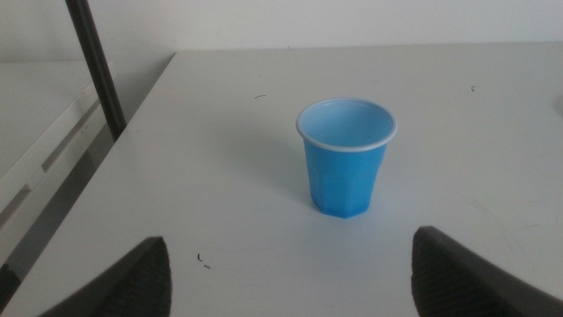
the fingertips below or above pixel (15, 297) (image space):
above
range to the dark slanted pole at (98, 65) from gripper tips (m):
0.39
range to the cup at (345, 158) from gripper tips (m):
0.17
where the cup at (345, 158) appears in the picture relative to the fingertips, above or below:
above
